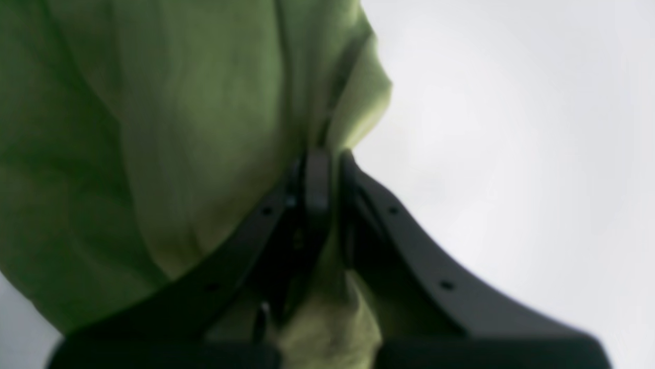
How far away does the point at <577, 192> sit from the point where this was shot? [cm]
Around 22.9cm
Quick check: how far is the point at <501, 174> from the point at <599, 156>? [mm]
Around 93mm
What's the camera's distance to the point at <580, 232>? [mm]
Around 228mm
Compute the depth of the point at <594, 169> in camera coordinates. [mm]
Around 232mm
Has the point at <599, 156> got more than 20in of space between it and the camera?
No
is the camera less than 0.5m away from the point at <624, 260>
Yes
